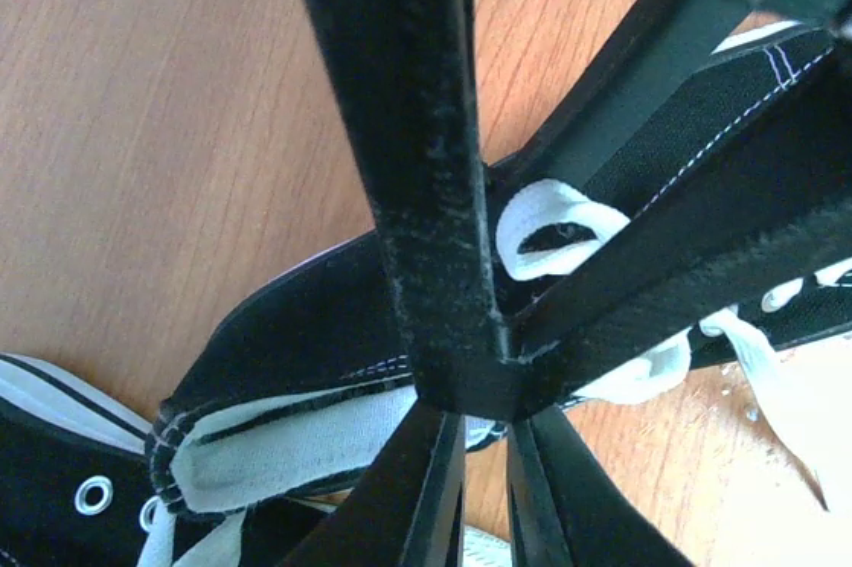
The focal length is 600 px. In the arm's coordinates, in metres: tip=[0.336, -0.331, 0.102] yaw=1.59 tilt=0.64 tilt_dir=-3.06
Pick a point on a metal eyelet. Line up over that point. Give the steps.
Metal eyelet: pixel (96, 486)
Going straight down, the gripper lands at: (486, 419)
Gap right in the image ≈ -0.102 m
Gap up in the image ≈ -0.025 m
Image right, in the arm's axes = (cos(yaw), sin(yaw)) = (cos(1.59), sin(1.59)) = (-0.019, 1.000)
Image up, in the arm's axes = (-sin(yaw), cos(yaw)) = (-1.000, -0.019)
Move = gap right × image right + gap up × image up = -0.102 × (-0.019, 1.000) + (-0.025) × (-1.000, -0.019) = (0.027, -0.102) m
New position = tip + move = (0.336, -0.331) + (0.027, -0.102) = (0.363, -0.433) m
Distance to move = √(0.027² + (-0.102)²) = 0.106 m
Already lined up (within 0.02 m)? 0.106 ≥ 0.02, so no
